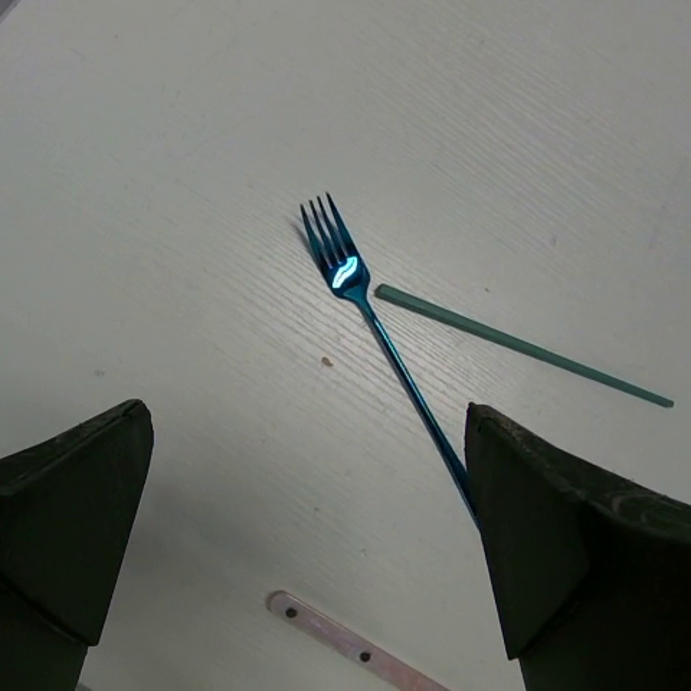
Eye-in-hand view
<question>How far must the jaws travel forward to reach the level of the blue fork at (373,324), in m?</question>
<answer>Approx. 0.129 metres</answer>
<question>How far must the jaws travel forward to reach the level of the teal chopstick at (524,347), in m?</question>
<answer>Approx. 0.127 metres</answer>
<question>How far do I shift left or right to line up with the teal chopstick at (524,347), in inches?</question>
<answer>Right by 4.7 inches</answer>
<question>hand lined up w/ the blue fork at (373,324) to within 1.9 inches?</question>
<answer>No</answer>
